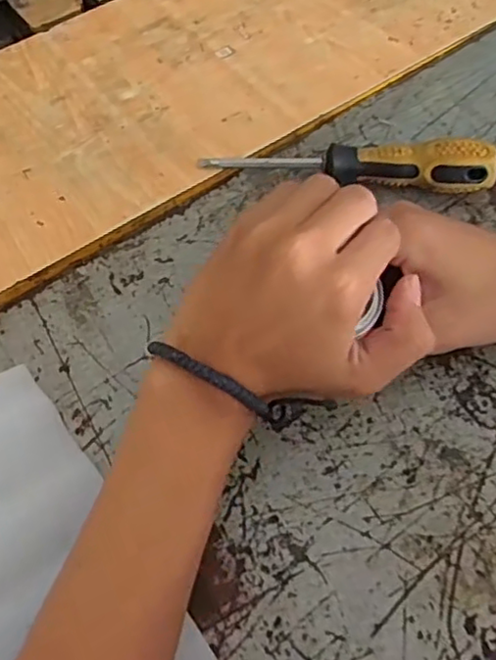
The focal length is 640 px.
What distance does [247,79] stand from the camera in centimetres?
46.5

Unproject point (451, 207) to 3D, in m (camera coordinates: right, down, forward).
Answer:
(0.126, -0.080, 0.420)

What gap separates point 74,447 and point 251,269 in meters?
0.145

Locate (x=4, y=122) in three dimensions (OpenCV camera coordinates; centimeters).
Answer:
(-18.0, -15.3, 44.3)

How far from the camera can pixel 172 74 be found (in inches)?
18.39

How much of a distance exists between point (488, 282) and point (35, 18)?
1.352 ft

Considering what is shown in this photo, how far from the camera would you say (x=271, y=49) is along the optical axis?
48.2 cm

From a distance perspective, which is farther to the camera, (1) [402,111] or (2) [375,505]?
(1) [402,111]

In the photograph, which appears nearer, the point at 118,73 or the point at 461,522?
the point at 461,522

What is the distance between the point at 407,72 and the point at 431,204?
11.9cm

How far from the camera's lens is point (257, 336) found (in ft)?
0.905

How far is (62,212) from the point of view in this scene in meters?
0.405

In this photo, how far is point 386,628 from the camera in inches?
12.38

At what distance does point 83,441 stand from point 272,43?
0.334 meters

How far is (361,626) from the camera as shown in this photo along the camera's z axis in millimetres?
314

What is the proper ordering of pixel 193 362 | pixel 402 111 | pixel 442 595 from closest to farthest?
1. pixel 193 362
2. pixel 442 595
3. pixel 402 111

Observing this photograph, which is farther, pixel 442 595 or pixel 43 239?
pixel 43 239

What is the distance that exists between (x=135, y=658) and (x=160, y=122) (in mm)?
333

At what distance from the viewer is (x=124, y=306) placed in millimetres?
383

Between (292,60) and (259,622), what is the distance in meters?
0.375

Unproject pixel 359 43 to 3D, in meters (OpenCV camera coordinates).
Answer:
(0.084, -0.221, 0.483)

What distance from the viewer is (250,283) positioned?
27.3 centimetres

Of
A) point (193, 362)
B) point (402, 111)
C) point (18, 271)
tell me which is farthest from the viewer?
point (402, 111)
